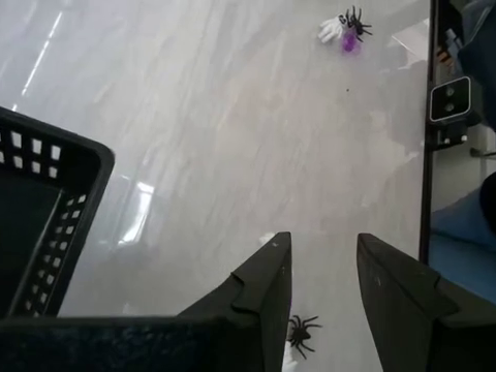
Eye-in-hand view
Question: In the end effector's frame, what is the left/right and up/down move toward the spider located at (302, 333) (inches)? Return JSON. Use signs: + is right and down.
Answer: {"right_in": -0.2, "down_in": 4.9}

Question: side-to-side offset of the black tray located at (24, 208) from fingertips
Answer in inches. Return JSON. Use signs: + is right.
Answer: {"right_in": -5.7}

Question: In the approach direction, what's the distance between the fingertips and the black tray located at (24, 208) (inches)? Return JSON.
Answer: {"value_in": 2.1}

Question: How far must you still advance to be level with the spider located at (302, 333) (inches)? Return JSON.
Answer: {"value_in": 3.8}

